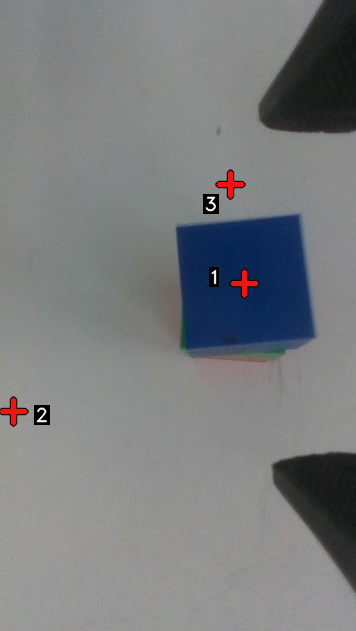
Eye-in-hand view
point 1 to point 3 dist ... 6.4 in
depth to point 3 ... 14.3 in
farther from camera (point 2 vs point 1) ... point 2
